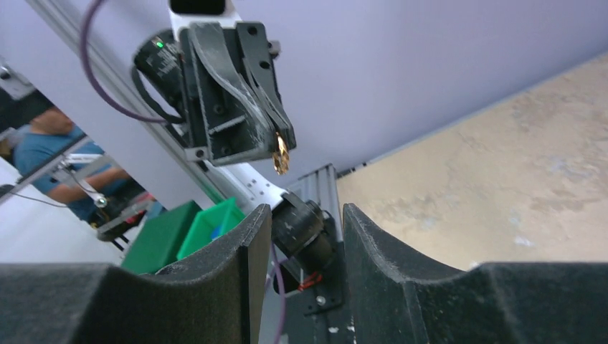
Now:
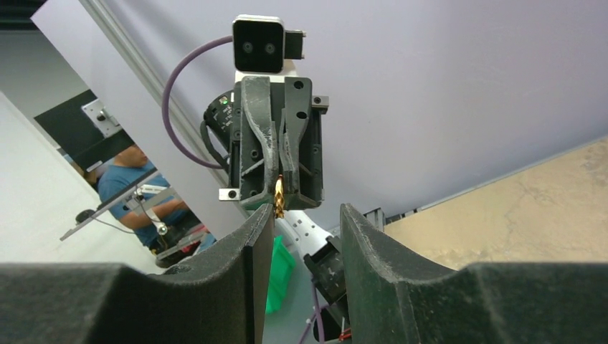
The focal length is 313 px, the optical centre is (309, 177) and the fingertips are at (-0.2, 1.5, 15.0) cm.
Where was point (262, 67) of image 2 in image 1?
[201, 9]
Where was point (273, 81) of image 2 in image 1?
[223, 27]
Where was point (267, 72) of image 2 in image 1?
[208, 14]
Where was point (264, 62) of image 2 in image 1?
[203, 4]
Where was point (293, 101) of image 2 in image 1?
[251, 49]
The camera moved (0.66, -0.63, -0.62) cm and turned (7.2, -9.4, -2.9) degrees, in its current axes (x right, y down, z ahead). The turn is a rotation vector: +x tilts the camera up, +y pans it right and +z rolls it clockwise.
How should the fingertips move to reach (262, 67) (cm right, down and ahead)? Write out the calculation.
In image 1: (201, 9)
Lens distortion: small
Corrected for the turn = (201, 9) rotated by (-7.2, 9.4, 2.9) degrees = (267, 58)
Parallax in y = 58 - 67 = -9 px, too small to triangulate
Depth by eye: about 26.5 cm
Right of the camera = (x - centre x) * depth / focal length = (262 - 309) * 26.5 / 313 = -4.0 cm
Down from the camera = (y - centre y) * depth / focal length = (67 - 177) * 26.5 / 313 = -9.3 cm
From the fingertips = (right, down, depth) - fingertips = (-4.0, -9.3, 26.5) - (-0.2, 1.5, 15.0) = (-3.8, -10.8, 11.5) cm
Would the fingertips close on that exact spot? no
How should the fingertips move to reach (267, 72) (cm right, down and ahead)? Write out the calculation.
In image 1: (208, 14)
Lens distortion: small
Corrected for the turn = (208, 14) rotated by (-7.2, 9.4, 2.9) degrees = (273, 63)
Parallax in y = 63 - 72 = -9 px, too small to triangulate
Depth by eye: about 26.7 cm
Right of the camera = (x - centre x) * depth / focal length = (267 - 309) * 26.7 / 313 = -3.6 cm
Down from the camera = (y - centre y) * depth / focal length = (72 - 177) * 26.7 / 313 = -9.0 cm
From the fingertips = (right, down, depth) - fingertips = (-3.6, -9.0, 26.7) - (-0.2, 1.5, 15.0) = (-3.4, -10.5, 11.7) cm
Would the fingertips close on that exact spot? no
